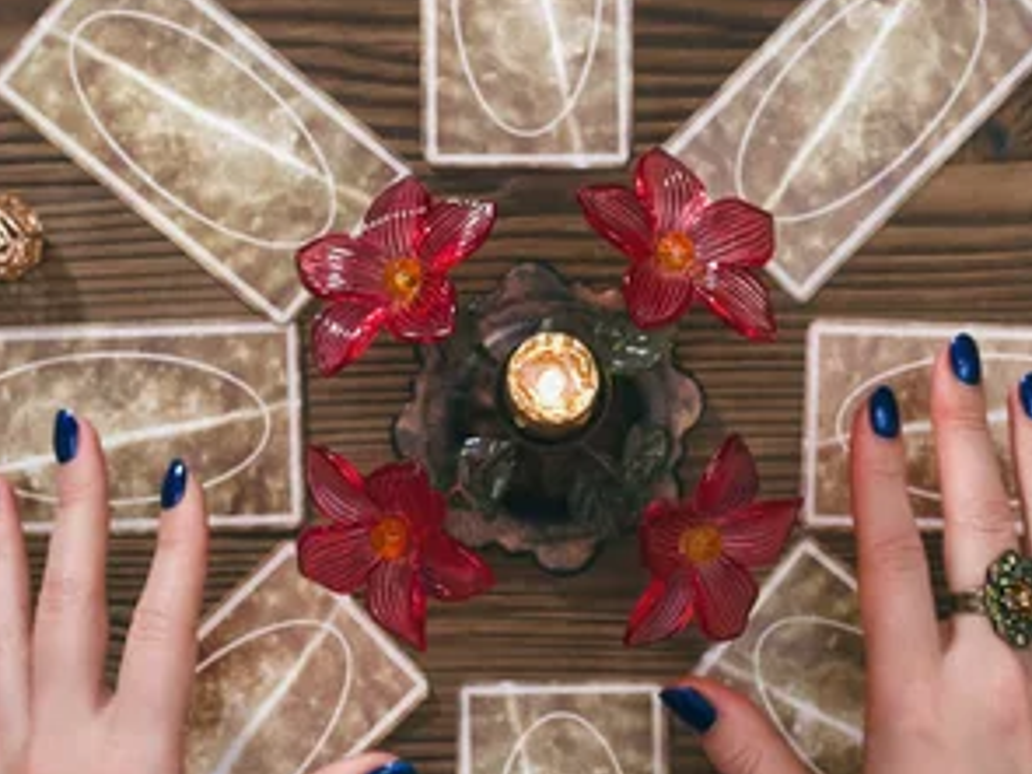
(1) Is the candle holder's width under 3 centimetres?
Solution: no
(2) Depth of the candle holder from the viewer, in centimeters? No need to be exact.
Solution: About 57 centimetres from the camera.
